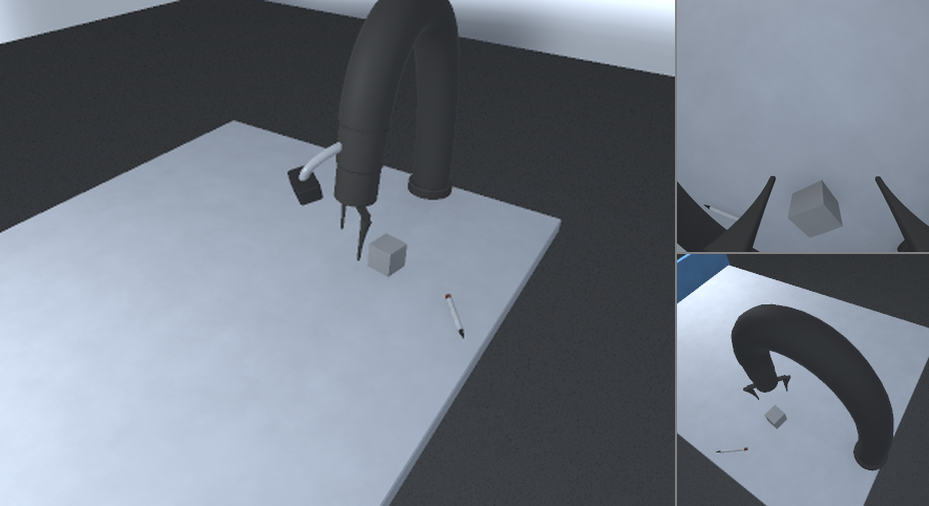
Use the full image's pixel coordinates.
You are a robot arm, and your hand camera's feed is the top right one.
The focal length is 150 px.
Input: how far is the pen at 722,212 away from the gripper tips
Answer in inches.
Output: 8.1
